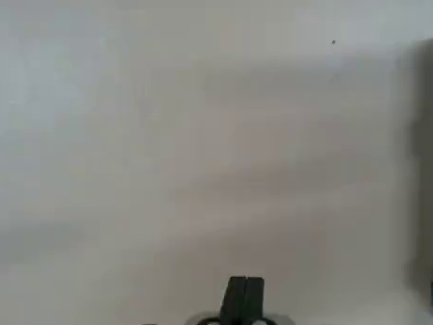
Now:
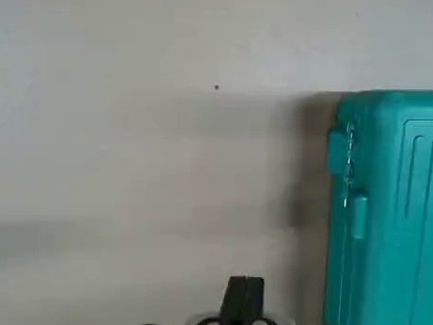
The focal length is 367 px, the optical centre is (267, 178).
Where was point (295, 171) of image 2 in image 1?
[412, 107]
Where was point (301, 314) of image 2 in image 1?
[425, 233]
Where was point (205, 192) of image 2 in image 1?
[340, 134]
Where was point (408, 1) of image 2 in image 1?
out of view
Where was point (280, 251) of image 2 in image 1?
[404, 179]
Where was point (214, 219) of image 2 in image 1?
[348, 155]
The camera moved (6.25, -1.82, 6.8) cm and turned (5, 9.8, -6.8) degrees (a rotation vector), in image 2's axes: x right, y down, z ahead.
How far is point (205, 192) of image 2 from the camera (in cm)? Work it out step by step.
In image 1: (340, 134)
Lens distortion: small
Corrected for the turn = (340, 134) rotated by (-5, -9.8, 6.8) degrees = (279, 172)
Shift in x = 279 - 205 = 74 px
Pixels from centre = 279 - 267 = 12 px
Depth = (focal length · move right - pixels from centre · move ahead) / shift = (367 · 6.25 - 12 · 6.8) / 74 = (2293.75 - 81.6) / 74 = 2212.15 / 74 = 29.9 cm
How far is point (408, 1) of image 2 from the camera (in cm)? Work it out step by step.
In image 1: out of view, so can't triangulate
Depth by eye ≈ 32.8 cm
